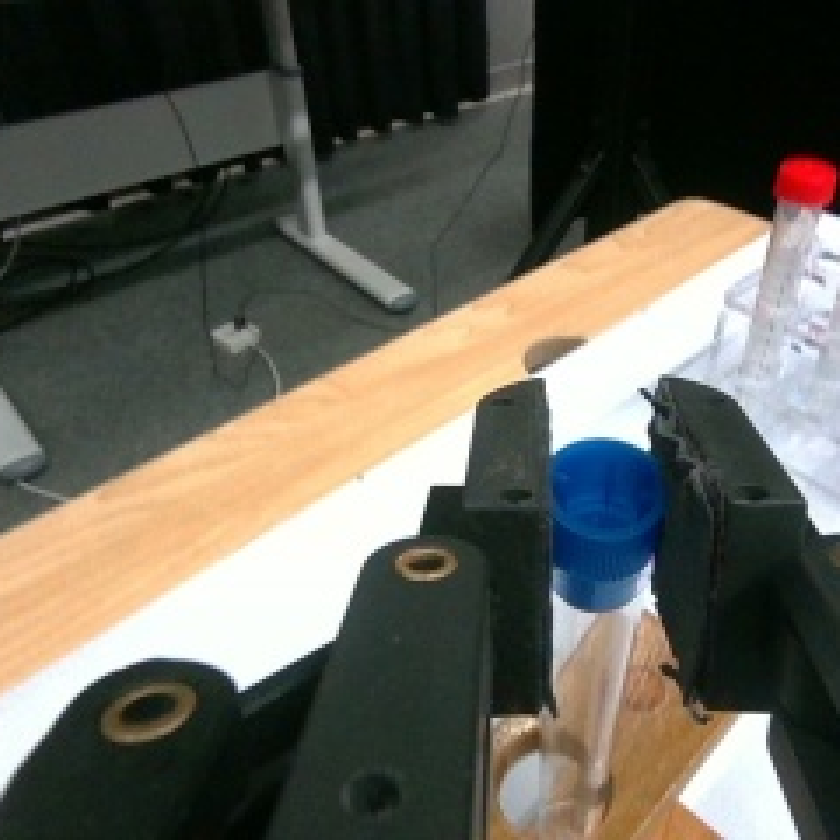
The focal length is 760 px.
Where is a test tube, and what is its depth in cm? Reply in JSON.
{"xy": [803, 187], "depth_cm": 28.0}
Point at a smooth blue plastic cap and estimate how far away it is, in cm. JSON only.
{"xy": [607, 481], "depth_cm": 9.3}
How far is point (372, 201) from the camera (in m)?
1.995
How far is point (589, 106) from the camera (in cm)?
140.9
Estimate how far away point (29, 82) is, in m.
1.573
